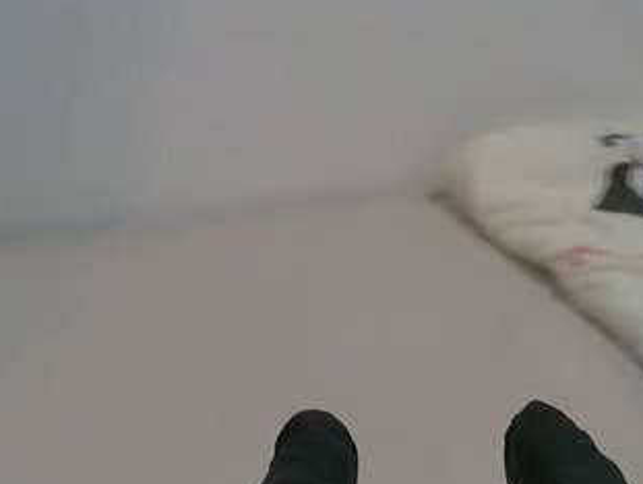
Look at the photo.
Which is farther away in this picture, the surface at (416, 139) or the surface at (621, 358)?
the surface at (416, 139)
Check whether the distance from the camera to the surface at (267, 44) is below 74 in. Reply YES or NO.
YES
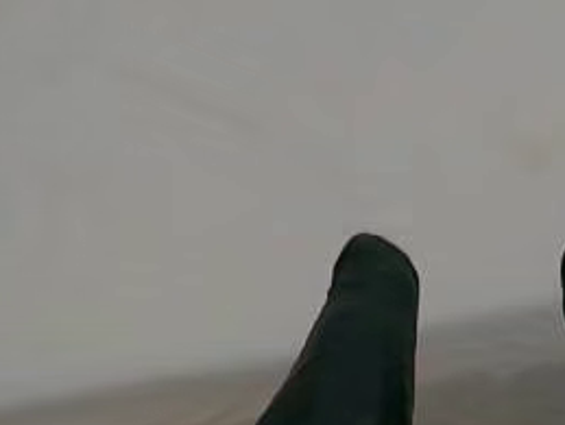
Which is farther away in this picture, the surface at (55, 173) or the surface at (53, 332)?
the surface at (55, 173)
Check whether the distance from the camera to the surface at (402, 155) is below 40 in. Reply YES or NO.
YES
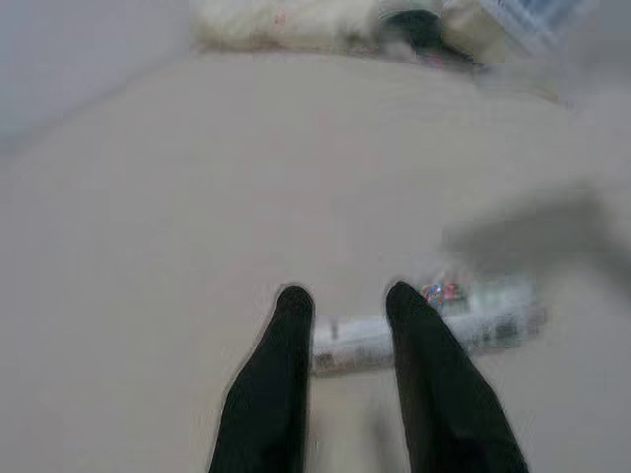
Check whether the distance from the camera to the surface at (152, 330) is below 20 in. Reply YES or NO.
YES
